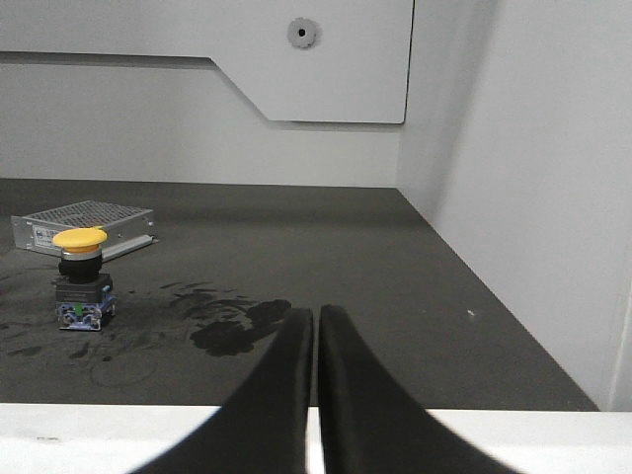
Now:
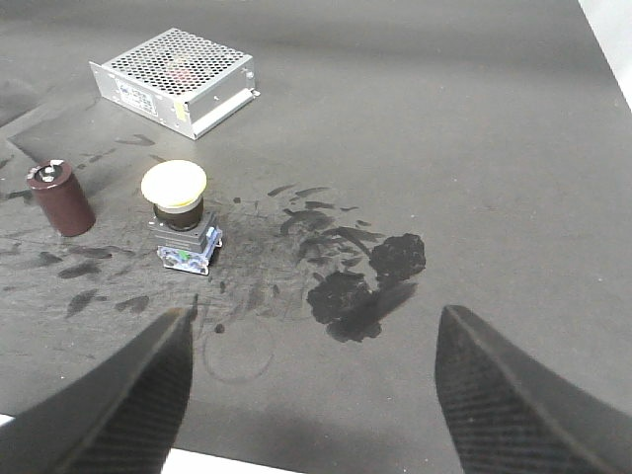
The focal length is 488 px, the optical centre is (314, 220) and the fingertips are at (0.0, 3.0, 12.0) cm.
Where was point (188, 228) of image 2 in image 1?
[86, 281]
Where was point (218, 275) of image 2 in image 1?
[110, 330]
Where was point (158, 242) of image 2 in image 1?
[57, 301]
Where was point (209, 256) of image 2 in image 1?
[103, 311]
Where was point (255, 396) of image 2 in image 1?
[136, 391]
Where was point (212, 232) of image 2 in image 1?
[108, 290]
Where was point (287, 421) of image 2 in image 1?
[165, 401]
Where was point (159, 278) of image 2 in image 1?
[53, 336]
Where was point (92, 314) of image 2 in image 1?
out of view
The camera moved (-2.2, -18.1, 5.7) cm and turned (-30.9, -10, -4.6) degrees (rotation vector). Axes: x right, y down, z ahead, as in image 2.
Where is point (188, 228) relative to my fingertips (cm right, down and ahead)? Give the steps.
Same point in image 1: (86, 281)
Lens distortion: small
With the camera's turn undone = (86, 281) rotated by (30.9, 10, 4.6) degrees = (176, -7)
Shift in y = -7 - 228 = -235 px
Pixels from centre = -7 - 220 = -227 px
Depth = (focal length · move down - pixels from centre · move ahead) / shift = (488 · (-18.1) - (-227) · 5.7) / (-235) = (-8832.8 - (-1293.9)) / (-235) = -7538.9 / (-235) = 32.1 cm
Right of the camera = (x - centre x) · depth / focal length = (188 - 314) · 32.1 / 488 = -8.3 cm
Down from the camera = (y - centre y) · depth / focal length = (228 - 220) · 32.1 / 488 = 0.5 cm
Offset = (right, down, depth) - fingertips = (-8.3, 0.5, 32.1) - (0.0, 3.0, 12.0) = (-8.3, -2.5, 20.1) cm
Between the fingers? no
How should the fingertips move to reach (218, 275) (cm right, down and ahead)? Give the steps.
Same point in image 1: (110, 330)
Lens distortion: small
With the camera's turn undone = (110, 330) rotated by (30.9, 10, 4.6) degrees = (203, 47)
Shift in y = 47 - 275 = -228 px
Pixels from centre = 47 - 220 = -173 px
Depth = (focal length · move down - pixels from centre · move ahead) / shift = (488 · (-18.1) - (-173) · 5.7) / (-228) = (-8832.8 - (-986.1)) / (-228) = -7846.7 / (-228) = 34.4 cm
Right of the camera = (x - centre x) · depth / focal length = (218 - 314) · 34.4 / 488 = -6.8 cm
Down from the camera = (y - centre y) · depth / focal length = (275 - 220) · 34.4 / 488 = 3.9 cm
Offset = (right, down, depth) - fingertips = (-6.8, 3.9, 34.4) - (0.0, 3.0, 12.0) = (-6.8, 0.9, 22.4) cm
Between the fingers? no
